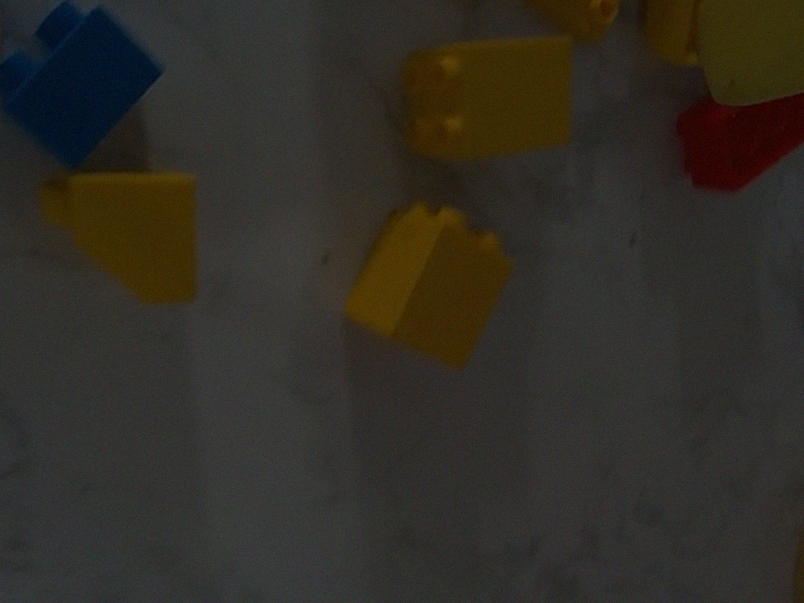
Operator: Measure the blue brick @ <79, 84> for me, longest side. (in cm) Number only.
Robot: 3.1
